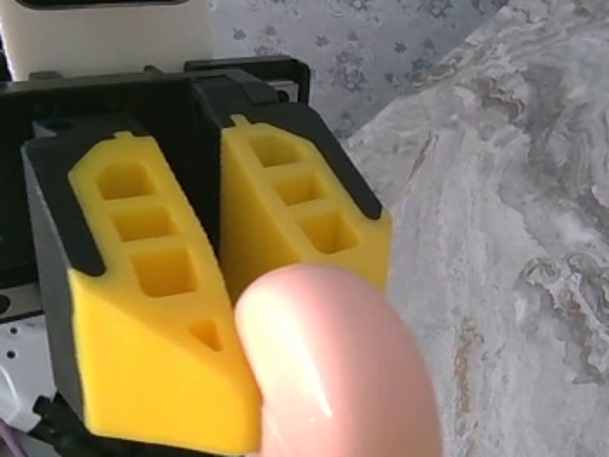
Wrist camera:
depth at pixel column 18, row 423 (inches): 17.7
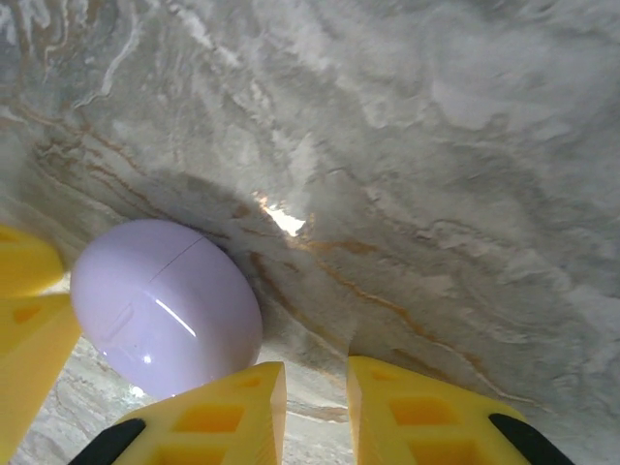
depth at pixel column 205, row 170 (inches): 3.3
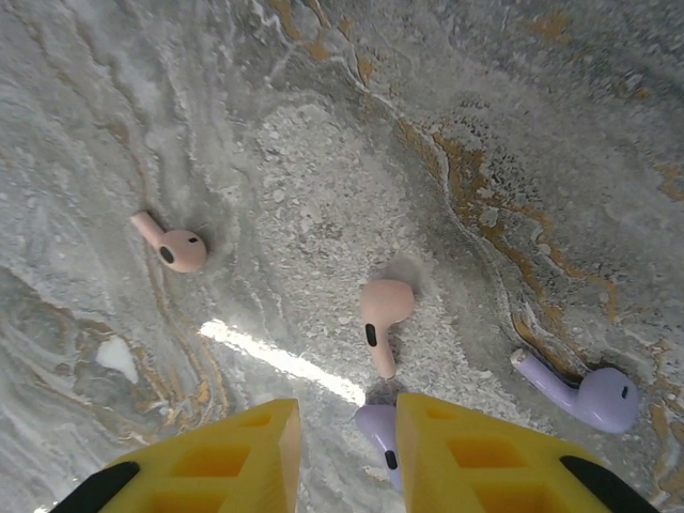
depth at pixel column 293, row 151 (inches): 5.1
